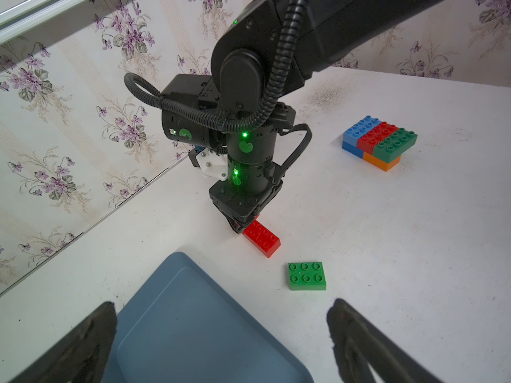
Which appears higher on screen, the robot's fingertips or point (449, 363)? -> the robot's fingertips
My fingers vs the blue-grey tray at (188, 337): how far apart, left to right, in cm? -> left 5.4
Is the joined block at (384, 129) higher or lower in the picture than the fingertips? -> higher
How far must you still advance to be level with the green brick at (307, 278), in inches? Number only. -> 6.1
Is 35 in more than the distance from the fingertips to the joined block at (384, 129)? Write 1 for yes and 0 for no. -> 1
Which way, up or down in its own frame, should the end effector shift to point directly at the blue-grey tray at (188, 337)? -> down
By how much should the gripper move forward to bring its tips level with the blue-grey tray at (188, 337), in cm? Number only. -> 13.2
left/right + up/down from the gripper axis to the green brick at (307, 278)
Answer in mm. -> right 118 / down 155
